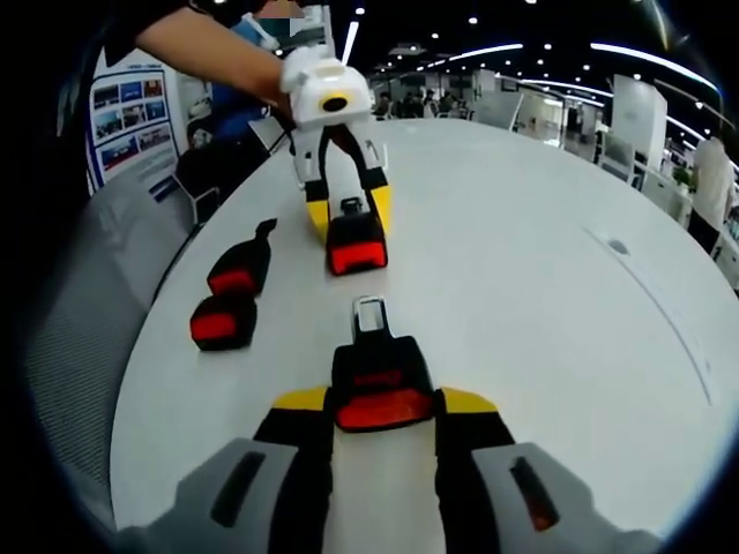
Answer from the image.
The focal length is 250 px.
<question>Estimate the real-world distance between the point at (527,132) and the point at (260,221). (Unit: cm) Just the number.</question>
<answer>633.3</answer>
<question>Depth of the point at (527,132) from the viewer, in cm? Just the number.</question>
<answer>415.2</answer>
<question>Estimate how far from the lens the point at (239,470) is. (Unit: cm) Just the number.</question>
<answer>4.4</answer>
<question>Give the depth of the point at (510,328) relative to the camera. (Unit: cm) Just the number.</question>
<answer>15.2</answer>
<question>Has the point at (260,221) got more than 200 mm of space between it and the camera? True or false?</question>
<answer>true</answer>
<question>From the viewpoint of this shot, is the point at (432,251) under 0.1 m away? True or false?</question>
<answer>false</answer>
